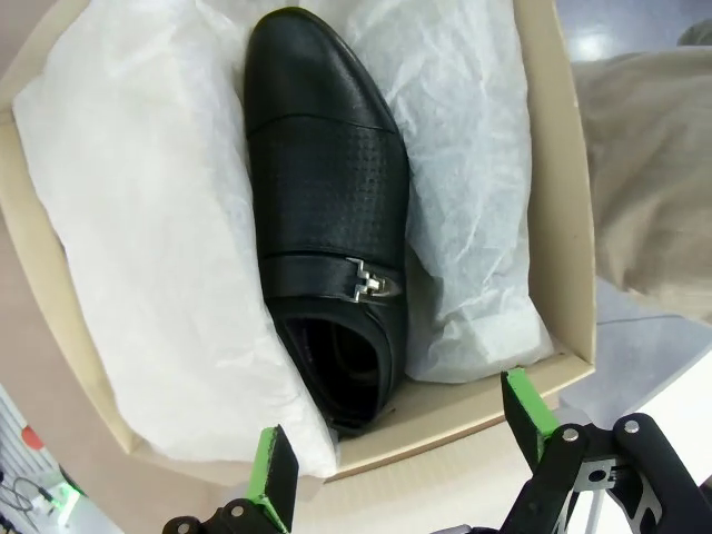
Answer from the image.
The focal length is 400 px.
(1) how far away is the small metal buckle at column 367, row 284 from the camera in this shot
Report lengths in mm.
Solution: Its depth is about 219 mm.
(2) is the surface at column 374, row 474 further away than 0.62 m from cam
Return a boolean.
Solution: False
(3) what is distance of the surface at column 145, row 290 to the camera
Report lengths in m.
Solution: 0.227 m or so.
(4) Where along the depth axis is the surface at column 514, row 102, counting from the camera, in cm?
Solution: The depth is 21.5 cm.
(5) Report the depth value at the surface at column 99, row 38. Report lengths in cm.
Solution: Around 16.5 cm.
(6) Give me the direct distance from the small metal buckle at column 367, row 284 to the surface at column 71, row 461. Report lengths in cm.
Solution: Roughly 46.4 cm.
